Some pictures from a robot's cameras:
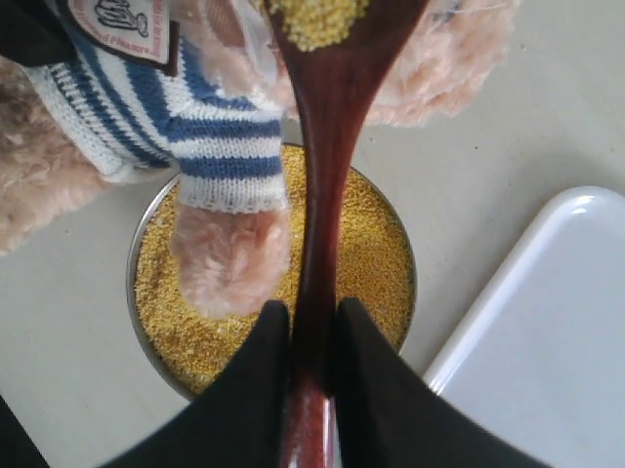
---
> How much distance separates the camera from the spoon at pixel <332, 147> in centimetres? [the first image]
10.2 cm
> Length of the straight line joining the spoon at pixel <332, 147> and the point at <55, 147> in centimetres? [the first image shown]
11.8 cm
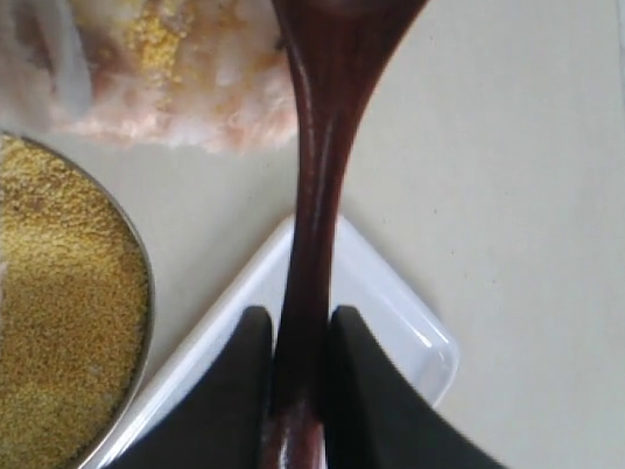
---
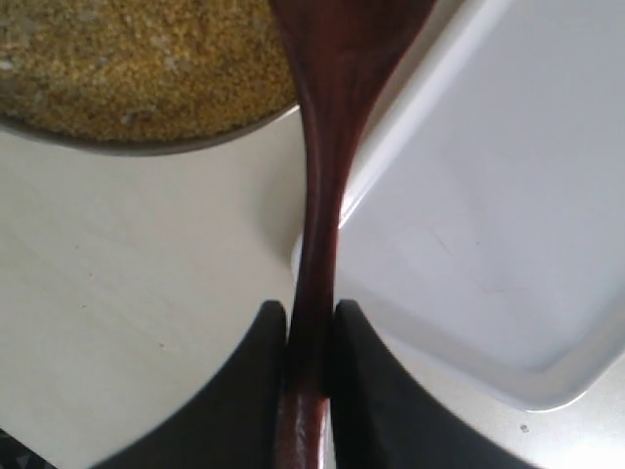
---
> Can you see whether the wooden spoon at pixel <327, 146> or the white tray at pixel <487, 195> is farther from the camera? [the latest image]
The white tray
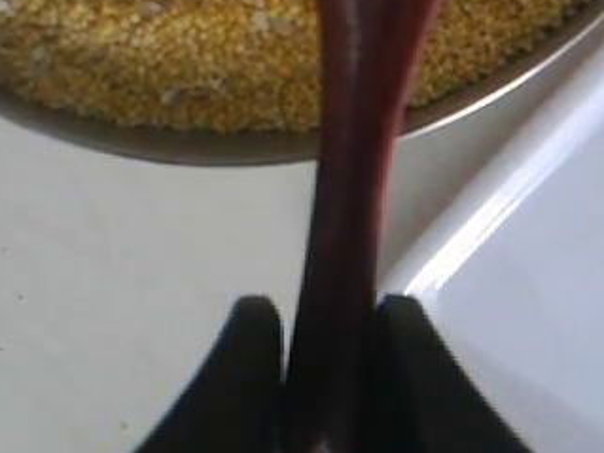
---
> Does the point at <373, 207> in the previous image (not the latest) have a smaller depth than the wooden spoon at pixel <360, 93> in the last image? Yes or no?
No
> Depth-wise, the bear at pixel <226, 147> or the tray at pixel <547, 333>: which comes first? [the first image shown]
The bear
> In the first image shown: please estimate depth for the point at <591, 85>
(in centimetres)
29.1 cm
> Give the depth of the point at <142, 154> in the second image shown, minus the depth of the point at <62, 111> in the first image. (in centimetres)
9.9 cm
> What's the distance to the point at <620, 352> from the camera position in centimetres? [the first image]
30.3 cm
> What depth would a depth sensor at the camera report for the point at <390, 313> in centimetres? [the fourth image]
11.4 cm
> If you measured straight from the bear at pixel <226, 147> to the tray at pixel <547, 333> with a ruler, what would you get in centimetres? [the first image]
24.3 cm
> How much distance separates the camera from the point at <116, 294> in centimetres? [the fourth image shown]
24.5 cm
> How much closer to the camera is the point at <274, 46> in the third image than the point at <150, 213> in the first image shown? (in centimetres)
12.4 cm
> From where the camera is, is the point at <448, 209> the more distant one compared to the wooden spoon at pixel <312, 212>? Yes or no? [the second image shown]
Yes
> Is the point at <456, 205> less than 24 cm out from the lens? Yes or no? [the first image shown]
No
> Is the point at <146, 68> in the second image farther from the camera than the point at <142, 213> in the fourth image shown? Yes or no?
No
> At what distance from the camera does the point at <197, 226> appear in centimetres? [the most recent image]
23.6 cm
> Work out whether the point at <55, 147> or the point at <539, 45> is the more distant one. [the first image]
The point at <539, 45>
